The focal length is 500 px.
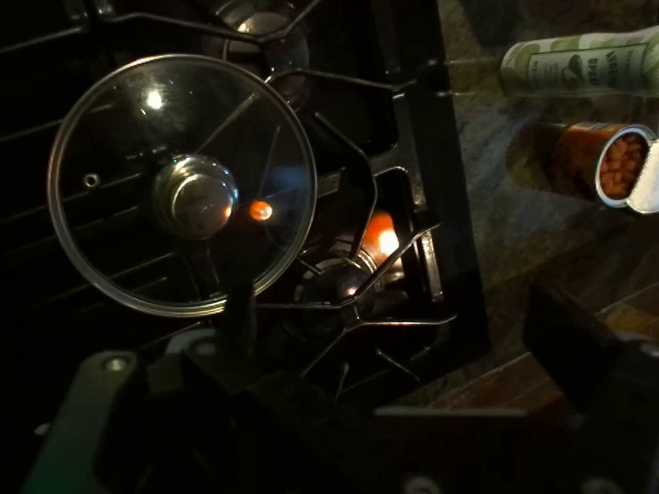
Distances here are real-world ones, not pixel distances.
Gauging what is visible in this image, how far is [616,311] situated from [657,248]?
0.105 m

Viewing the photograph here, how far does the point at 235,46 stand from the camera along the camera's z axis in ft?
1.255

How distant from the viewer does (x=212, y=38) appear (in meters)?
0.376

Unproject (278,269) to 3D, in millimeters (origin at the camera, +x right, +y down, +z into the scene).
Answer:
(-43, 18, 414)

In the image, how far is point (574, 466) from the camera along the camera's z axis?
76 mm

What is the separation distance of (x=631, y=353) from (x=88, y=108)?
0.329 metres

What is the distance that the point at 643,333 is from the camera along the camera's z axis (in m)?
0.635

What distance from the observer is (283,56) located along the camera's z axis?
15.10 inches

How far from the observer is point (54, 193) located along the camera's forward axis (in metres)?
0.319

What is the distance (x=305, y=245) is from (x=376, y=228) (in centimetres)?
7.4

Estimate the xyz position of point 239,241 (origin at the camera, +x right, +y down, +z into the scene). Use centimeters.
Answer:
(-7.4, -0.4, 40.8)

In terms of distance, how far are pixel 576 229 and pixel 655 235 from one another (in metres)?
0.143

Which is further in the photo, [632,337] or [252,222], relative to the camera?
[632,337]

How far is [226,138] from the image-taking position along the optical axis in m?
0.373

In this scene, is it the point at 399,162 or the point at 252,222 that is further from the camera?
the point at 399,162

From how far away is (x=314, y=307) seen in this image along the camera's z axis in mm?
464

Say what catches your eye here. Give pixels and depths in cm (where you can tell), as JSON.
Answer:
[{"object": "opened can", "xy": [578, 161], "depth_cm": 56.0}, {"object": "glass lid", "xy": [183, 185]}, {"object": "white bottle", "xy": [605, 63], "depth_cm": 42.2}]

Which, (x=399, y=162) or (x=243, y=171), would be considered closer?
(x=243, y=171)
